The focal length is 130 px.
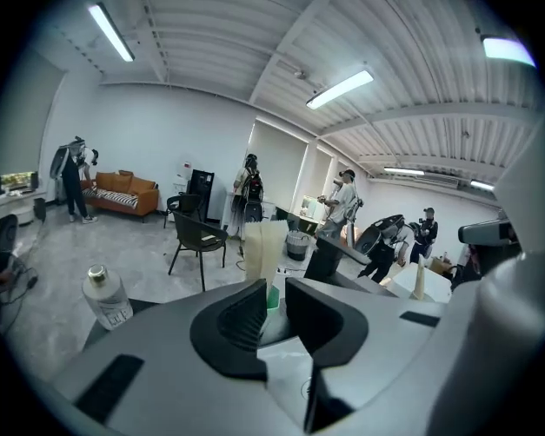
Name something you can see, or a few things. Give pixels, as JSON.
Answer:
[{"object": "pale flat stick", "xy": [262, 248]}]

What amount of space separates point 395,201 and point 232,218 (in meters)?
5.189

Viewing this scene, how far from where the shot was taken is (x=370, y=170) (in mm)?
3949

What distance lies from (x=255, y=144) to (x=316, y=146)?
5.537 feet

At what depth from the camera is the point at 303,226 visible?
11.135 feet

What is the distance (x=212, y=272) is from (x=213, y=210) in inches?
65.62

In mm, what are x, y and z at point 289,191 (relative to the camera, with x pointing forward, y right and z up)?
(3394, 434, 699)

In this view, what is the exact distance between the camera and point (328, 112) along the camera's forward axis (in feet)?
6.886

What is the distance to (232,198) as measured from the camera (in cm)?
229.8

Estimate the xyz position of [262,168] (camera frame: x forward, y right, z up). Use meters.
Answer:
(2.916, -0.242, 1.157)

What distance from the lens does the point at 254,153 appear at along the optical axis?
108.24 inches

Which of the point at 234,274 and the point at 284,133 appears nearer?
the point at 234,274

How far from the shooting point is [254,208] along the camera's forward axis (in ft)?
6.692

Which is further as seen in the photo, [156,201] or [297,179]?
[297,179]

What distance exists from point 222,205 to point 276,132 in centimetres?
214.1

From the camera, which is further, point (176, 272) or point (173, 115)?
point (173, 115)

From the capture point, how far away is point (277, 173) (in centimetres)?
311.2

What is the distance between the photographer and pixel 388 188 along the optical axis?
3.806 metres
